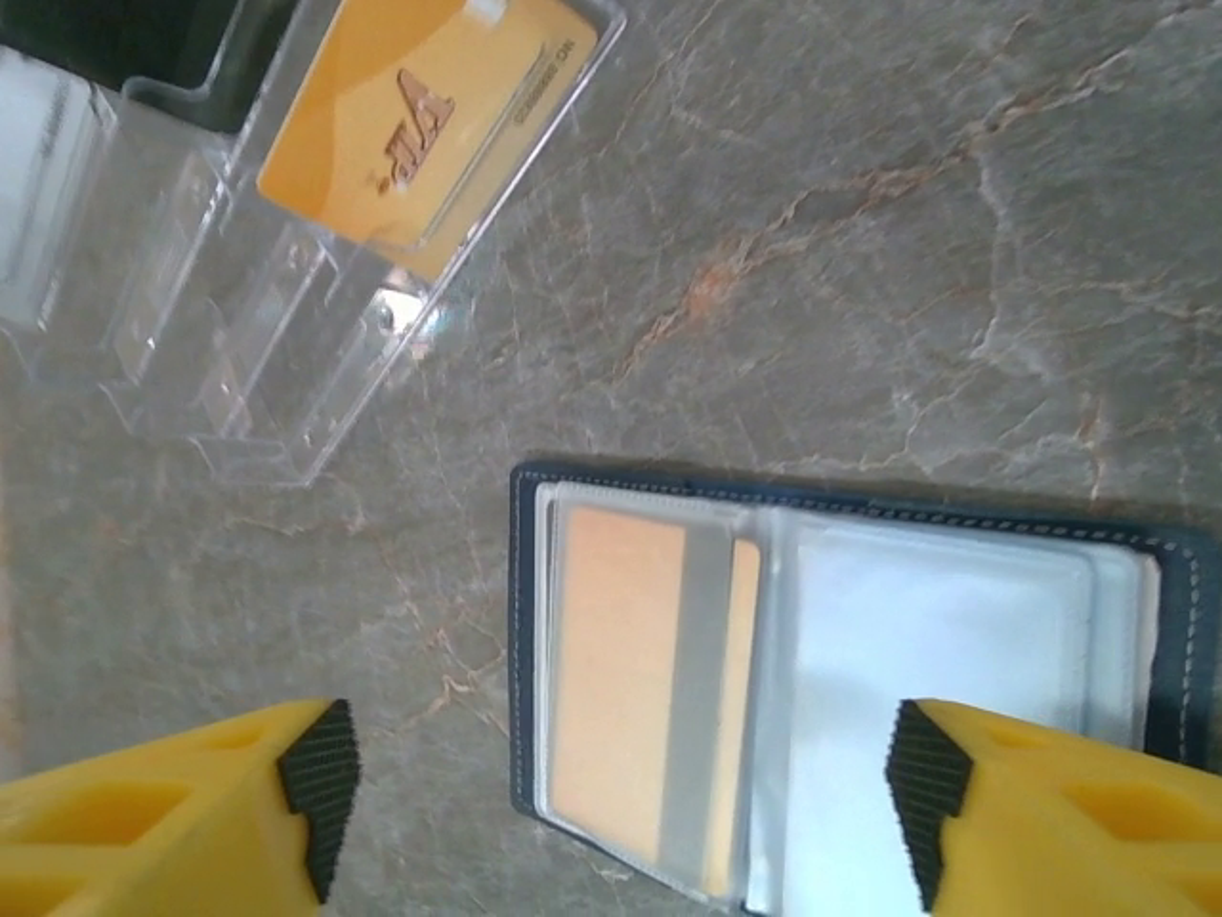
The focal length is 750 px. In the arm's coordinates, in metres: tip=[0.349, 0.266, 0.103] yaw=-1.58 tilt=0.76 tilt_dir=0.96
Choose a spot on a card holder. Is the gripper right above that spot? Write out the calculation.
Card holder: pixel (936, 650)
Going straight down, the gripper lands at: (849, 608)
Offset right in the picture ≈ 0.017 m
Offset up in the picture ≈ -0.006 m
Picture right, in the arm's axes = (cos(yaw), sin(yaw)) = (cos(-1.58), sin(-1.58)) = (-0.009, -1.000)
Picture up, in the arm's axes = (-sin(yaw), cos(yaw)) = (1.000, -0.009)
Move = offset right × picture right + offset up × picture up = 0.017 × (-0.009, -1.000) + (-0.006) × (1.000, -0.009) = (-0.006, -0.017) m
Target = tip + move = (0.349, 0.266) + (-0.006, -0.017) = (0.343, 0.249) m
Length of the move = √((-0.006)² + (-0.017)²) = 0.018 m
Lined up (within 0.02 m)? 0.018 < 0.02, so yes
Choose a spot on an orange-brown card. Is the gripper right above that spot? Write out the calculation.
Orange-brown card: pixel (640, 688)
Going straight down, the gripper lands at: (849, 608)
Offset right in the picture ≈ -0.052 m
Offset up in the picture ≈ -0.028 m
Picture right, in the arm's axes = (cos(yaw), sin(yaw)) = (cos(-1.58), sin(-1.58)) = (-0.009, -1.000)
Picture up, in the arm's axes = (-sin(yaw), cos(yaw)) = (1.000, -0.009)
Move = offset right × picture right + offset up × picture up = -0.052 × (-0.009, -1.000) + (-0.028) × (1.000, -0.009) = (-0.028, 0.052) m
Target = tip + move = (0.349, 0.266) + (-0.028, 0.052) = (0.321, 0.318) m
Length of the move = √((-0.028)² + 0.052²) = 0.059 m
Lined up (within 0.02 m)? 0.059 ≥ 0.02, so no
